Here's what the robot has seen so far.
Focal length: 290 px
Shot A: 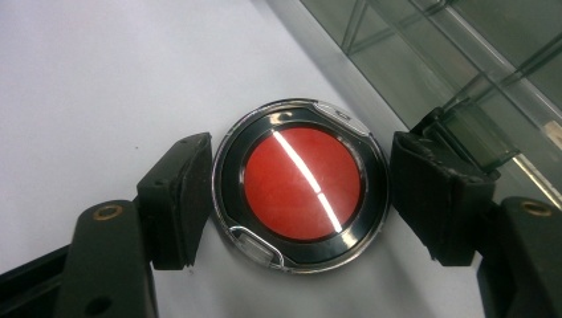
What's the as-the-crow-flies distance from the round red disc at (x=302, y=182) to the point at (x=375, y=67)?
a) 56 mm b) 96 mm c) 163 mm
a
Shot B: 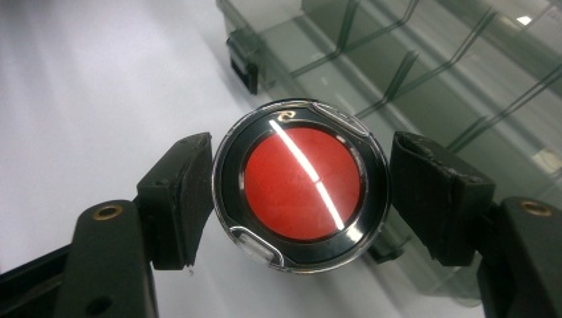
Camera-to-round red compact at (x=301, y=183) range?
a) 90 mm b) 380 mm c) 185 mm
a
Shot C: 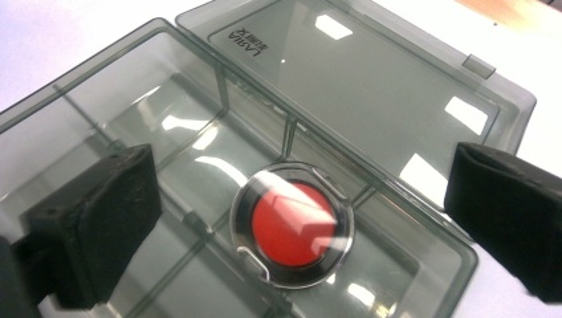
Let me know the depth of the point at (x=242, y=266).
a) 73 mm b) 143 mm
b
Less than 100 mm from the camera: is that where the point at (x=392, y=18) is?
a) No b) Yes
a
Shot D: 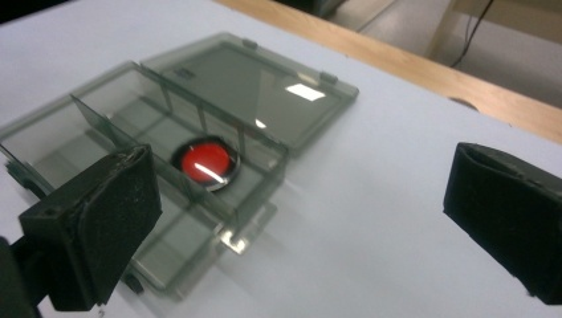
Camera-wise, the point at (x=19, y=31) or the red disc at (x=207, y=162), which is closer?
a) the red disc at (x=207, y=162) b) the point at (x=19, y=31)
a
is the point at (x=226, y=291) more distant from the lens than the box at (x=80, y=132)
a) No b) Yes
a
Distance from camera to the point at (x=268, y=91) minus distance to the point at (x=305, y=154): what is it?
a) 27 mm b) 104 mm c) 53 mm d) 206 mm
c
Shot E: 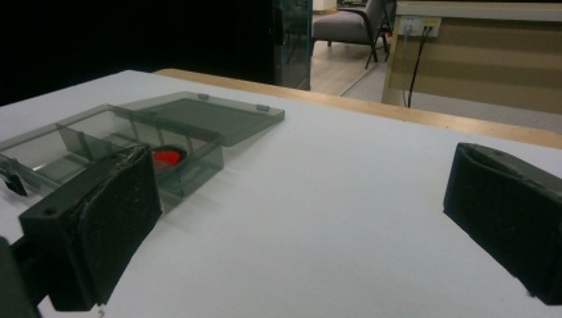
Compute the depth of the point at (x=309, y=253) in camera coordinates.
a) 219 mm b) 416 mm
a
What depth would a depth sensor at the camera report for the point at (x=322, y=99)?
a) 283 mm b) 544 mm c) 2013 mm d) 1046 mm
b
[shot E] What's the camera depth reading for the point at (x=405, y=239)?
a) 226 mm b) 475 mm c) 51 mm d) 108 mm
a
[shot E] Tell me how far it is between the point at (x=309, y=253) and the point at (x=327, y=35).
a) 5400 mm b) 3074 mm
b
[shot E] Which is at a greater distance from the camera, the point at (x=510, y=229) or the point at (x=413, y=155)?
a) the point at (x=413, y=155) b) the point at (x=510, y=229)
a
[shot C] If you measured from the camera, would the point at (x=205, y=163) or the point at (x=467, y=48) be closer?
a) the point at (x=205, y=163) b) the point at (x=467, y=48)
a
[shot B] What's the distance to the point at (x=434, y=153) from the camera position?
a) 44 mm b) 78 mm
b
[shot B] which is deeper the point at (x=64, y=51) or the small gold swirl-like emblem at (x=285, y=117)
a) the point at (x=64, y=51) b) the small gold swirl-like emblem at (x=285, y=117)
a
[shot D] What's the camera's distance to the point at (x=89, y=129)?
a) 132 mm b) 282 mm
b
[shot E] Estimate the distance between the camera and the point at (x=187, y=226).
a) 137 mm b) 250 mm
b
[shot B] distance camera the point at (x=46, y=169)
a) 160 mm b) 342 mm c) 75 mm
a
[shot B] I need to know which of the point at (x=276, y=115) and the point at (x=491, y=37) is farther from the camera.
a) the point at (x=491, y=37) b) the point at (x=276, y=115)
a
